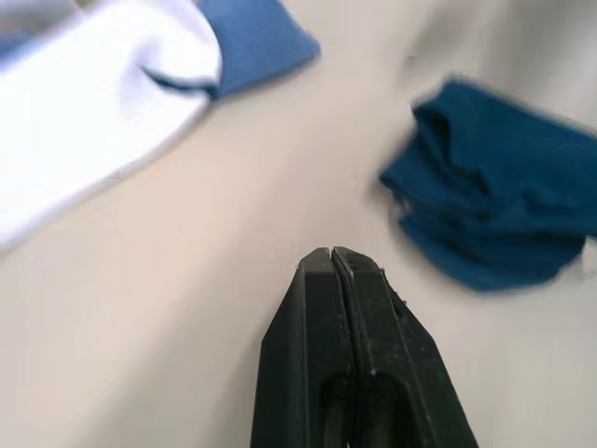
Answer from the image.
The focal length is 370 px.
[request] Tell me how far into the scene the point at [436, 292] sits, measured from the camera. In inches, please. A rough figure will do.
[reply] 6 inches
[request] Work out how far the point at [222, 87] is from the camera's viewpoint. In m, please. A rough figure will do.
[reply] 0.19 metres
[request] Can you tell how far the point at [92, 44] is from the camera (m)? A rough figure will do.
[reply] 0.19 metres
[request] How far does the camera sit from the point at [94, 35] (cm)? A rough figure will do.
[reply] 19 centimetres
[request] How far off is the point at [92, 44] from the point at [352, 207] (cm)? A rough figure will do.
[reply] 15 centimetres
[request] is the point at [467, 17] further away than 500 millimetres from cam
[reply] no
